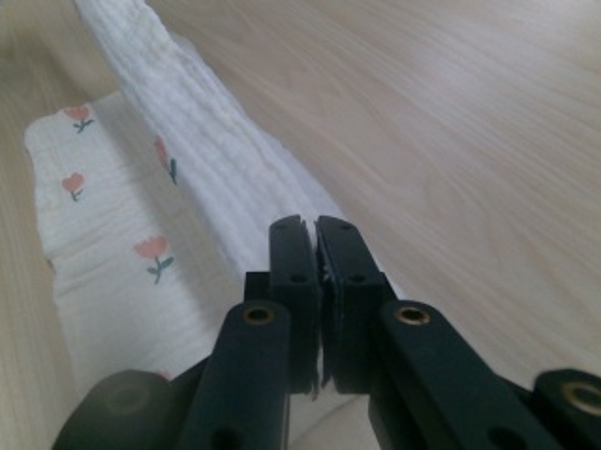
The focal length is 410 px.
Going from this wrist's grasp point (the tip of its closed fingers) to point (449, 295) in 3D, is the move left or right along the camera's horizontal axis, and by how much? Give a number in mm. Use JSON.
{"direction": "right", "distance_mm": 68}

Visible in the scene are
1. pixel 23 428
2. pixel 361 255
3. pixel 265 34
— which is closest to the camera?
pixel 361 255

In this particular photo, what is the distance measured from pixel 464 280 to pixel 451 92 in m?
0.14

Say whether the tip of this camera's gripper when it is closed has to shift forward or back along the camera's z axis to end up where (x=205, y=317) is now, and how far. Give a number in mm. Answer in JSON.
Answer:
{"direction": "forward", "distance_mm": 80}

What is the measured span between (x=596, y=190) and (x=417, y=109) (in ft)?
0.36

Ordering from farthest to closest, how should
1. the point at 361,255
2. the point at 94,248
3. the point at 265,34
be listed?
the point at 265,34
the point at 94,248
the point at 361,255

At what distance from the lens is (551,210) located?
8.62 inches

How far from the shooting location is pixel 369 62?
0.30m

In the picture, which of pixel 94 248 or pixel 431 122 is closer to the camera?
pixel 94 248

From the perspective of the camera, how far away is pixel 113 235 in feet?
0.73

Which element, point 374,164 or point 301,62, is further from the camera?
point 301,62

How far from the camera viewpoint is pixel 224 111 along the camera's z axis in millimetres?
182

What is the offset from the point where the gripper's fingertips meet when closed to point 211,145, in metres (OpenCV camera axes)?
(-0.039, -0.040, 0.058)

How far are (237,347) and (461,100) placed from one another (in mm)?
263

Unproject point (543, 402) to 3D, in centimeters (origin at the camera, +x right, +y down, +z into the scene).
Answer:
(3.1, 2.3, 5.5)

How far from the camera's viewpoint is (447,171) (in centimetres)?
23.9

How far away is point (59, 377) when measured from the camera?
0.18 metres

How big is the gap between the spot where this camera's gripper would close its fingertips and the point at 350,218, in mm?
114

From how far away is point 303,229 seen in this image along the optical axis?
0.320ft

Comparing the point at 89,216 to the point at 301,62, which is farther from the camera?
the point at 301,62

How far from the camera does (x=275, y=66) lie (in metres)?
0.31

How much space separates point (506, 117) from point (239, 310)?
25.1cm

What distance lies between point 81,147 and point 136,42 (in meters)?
0.10

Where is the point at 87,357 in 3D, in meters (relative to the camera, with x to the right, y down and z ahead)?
(-0.099, 0.062, 0.183)

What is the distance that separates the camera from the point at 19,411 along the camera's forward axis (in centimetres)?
17.0

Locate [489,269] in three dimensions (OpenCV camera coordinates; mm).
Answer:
(90, 21, 201)

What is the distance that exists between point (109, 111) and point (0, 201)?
96mm
